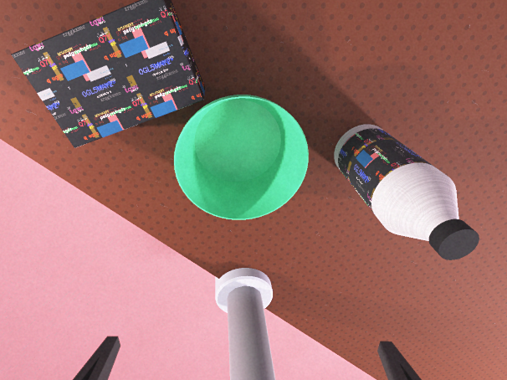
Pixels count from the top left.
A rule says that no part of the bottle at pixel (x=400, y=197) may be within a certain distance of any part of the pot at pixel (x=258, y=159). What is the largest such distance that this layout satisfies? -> 5.2cm
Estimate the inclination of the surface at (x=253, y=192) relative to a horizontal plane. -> 71°
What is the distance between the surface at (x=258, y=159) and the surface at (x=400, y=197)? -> 16.9cm
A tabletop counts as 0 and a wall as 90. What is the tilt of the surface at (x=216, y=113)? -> 1°
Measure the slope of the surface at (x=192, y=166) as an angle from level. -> 70°
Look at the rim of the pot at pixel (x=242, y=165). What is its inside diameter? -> 13.5cm
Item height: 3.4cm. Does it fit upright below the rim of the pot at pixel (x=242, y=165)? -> yes
